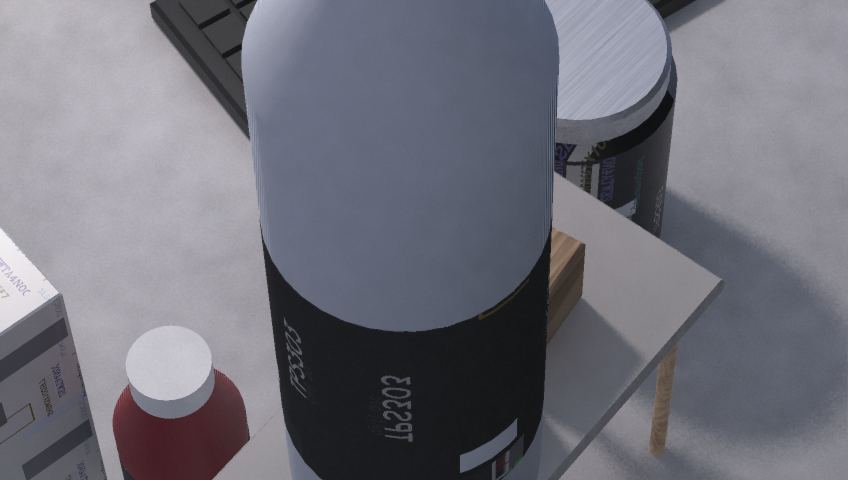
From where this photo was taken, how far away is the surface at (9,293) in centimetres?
93.8 cm
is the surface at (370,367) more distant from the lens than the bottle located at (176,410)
Nope
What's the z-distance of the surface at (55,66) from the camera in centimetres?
117.8 cm
